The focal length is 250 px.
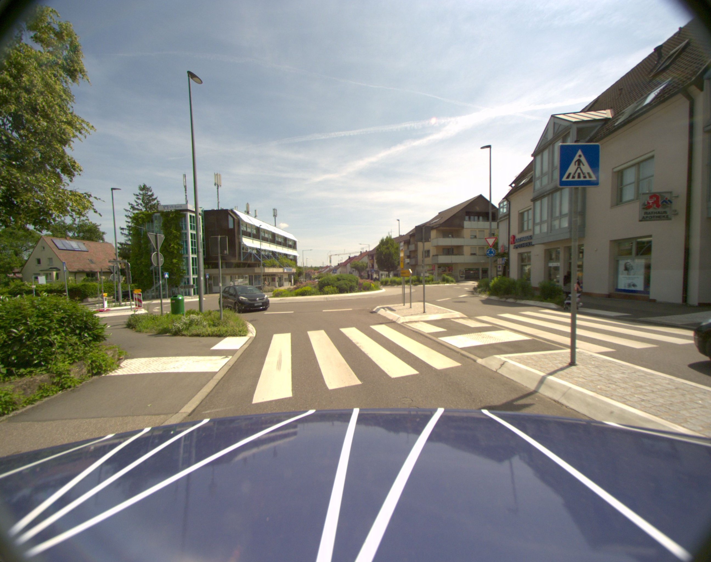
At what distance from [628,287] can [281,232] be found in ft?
187

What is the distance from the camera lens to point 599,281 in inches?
485

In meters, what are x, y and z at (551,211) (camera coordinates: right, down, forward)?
(11.38, -4.19, 14.62)

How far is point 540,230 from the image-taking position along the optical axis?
15.9 m

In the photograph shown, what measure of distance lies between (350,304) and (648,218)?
13643 millimetres

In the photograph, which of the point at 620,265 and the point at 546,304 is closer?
the point at 546,304

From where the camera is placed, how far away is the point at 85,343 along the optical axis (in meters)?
4.18

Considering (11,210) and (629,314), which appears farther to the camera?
(629,314)

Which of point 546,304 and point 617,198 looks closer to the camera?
point 546,304

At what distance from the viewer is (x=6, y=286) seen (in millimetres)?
42818

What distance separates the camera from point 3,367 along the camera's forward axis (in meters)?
3.21

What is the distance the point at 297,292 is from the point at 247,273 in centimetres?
2125

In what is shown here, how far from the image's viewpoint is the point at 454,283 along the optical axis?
3556cm

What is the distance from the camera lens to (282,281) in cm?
5219

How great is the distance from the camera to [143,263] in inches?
1446

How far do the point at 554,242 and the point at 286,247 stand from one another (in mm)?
55096

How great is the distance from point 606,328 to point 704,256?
17.5 ft

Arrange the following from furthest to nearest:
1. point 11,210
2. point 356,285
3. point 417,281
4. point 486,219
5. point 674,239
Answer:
point 486,219, point 417,281, point 356,285, point 674,239, point 11,210

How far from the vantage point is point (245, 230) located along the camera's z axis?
43150 mm

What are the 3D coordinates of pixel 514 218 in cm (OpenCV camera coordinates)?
(1283, -529, 2038)

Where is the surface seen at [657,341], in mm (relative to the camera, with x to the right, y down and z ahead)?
(6770, 1299, 5626)

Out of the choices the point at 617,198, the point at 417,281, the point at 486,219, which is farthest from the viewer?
the point at 486,219

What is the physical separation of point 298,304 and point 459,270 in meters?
33.2
